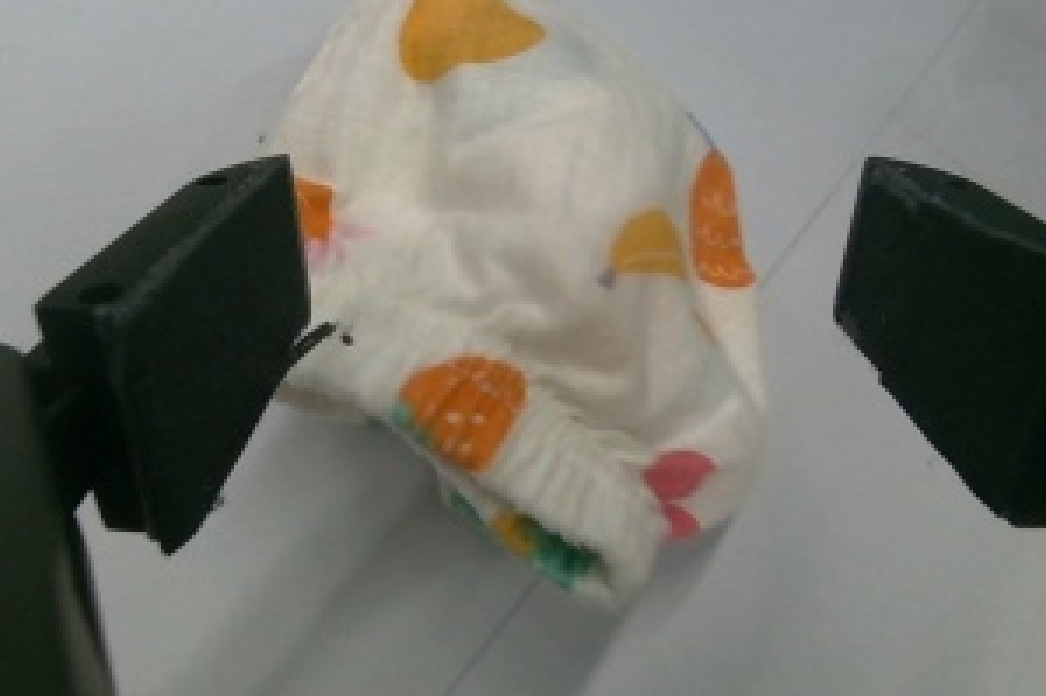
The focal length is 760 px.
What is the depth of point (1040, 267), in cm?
7.6
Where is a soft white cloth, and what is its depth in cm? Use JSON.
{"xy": [536, 278], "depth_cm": 12.0}
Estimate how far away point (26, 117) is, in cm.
18.4
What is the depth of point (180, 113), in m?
0.19
